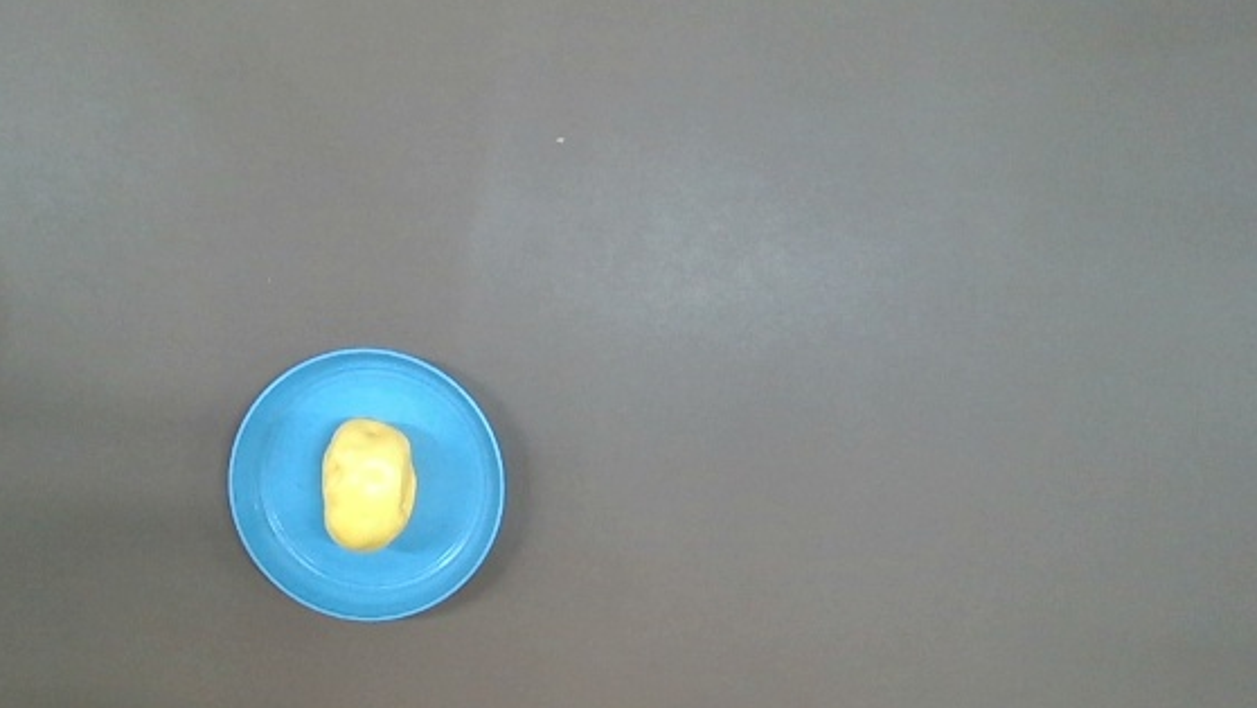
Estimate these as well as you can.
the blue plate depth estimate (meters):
0.636
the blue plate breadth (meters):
0.197
